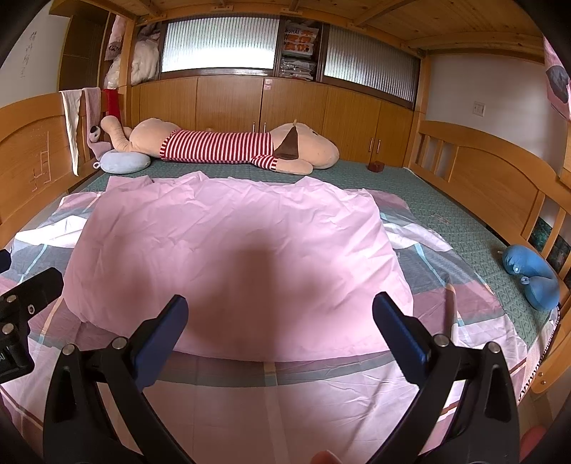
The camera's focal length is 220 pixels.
Who's closer to the camera, the surface at (387, 385) or the green mat at (446, 203)?
the surface at (387, 385)
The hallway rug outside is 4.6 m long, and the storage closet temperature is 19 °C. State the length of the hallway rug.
4.6 m
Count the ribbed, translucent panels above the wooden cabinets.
Two panels.
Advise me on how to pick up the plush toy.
Grip its soft middle gently and lift.
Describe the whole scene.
A pink cloth is spread over a plaid sheet on a green textured surface, with wooden rails on both sides. A plush toy with a red and white striped body lies behind it, and blue cushions rest to the left and right. Wooden cabinets line the back, and black gripper parts show at the lower edges.
